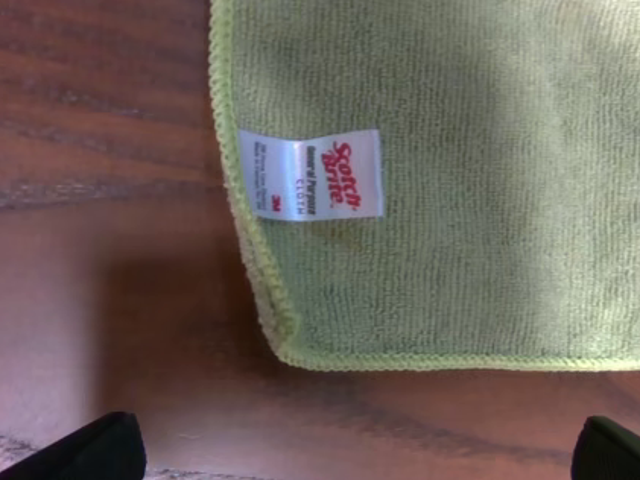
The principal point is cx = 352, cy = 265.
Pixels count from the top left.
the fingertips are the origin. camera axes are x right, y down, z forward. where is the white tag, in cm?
(-1.0, -5.6, 3.2)

